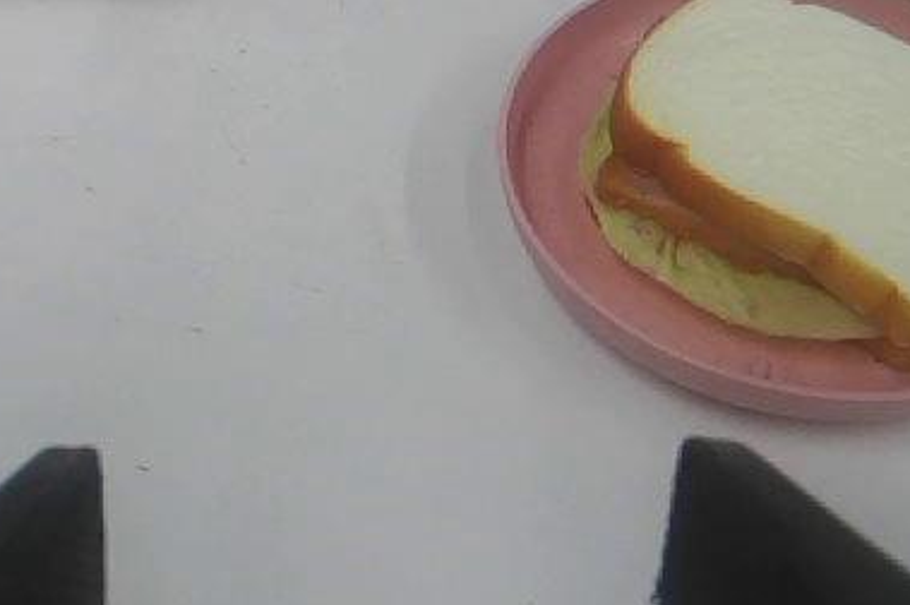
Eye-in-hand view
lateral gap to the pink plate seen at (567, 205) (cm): 7.3 right
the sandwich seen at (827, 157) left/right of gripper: right
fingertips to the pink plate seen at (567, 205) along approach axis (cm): 30.6
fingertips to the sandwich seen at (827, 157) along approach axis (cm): 26.7
